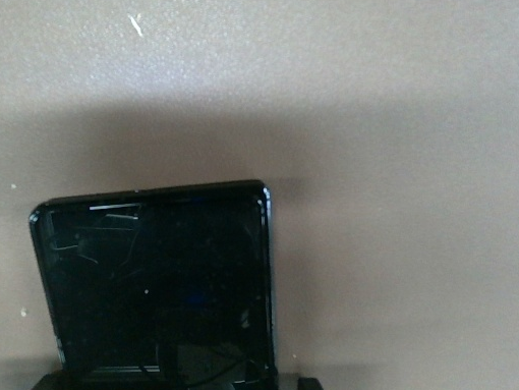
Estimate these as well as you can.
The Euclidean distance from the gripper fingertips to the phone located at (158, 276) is 7 centimetres.
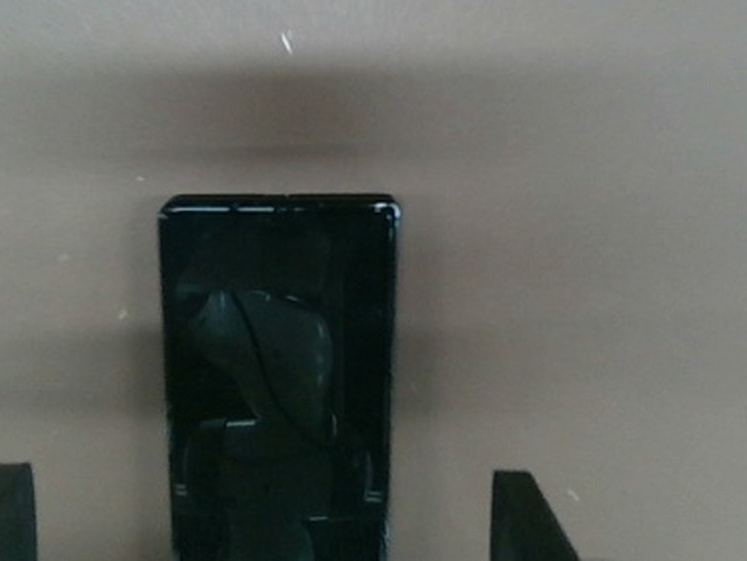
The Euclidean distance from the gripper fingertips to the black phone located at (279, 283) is 7 centimetres.
